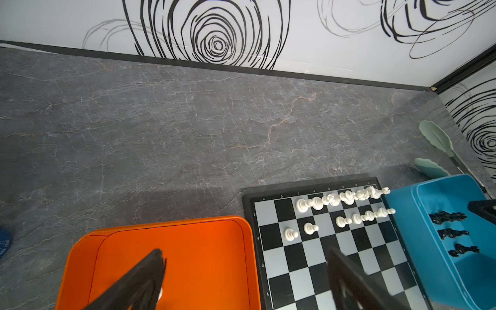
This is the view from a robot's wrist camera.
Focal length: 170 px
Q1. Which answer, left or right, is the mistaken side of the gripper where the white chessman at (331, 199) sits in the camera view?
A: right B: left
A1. B: left

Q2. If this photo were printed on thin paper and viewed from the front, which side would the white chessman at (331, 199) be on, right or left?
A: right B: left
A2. A: right

